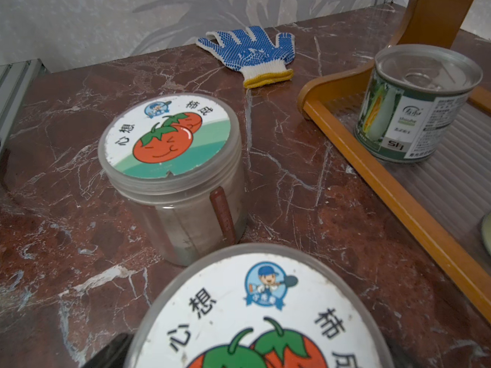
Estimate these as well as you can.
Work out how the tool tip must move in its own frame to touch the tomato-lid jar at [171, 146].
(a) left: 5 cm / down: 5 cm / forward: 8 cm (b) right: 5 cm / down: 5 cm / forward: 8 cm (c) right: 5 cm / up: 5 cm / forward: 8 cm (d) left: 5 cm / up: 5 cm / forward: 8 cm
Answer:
(d)
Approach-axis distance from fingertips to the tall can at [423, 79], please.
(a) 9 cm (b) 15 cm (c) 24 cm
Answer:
(b)
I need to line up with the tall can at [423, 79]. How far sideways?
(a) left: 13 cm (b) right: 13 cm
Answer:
(b)
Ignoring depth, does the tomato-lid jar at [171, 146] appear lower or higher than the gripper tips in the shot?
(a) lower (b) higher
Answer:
(b)
